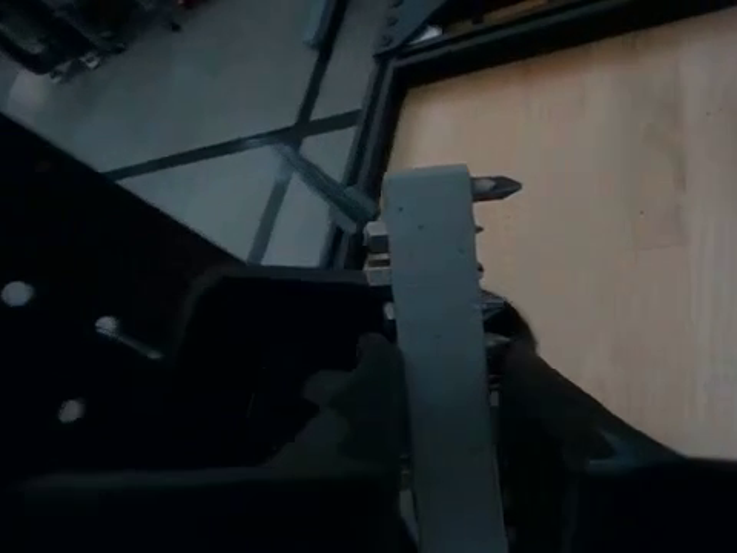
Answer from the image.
- Measured from the camera, is the point at (677,191) farther than the point at (396,452)?
= yep
- i need the depth for the grey metal bar located at (438,307)
In cm, please. Number only.
= 8.3
- Does the point at (521,194) lie beyond 20 cm of the camera?
= yep
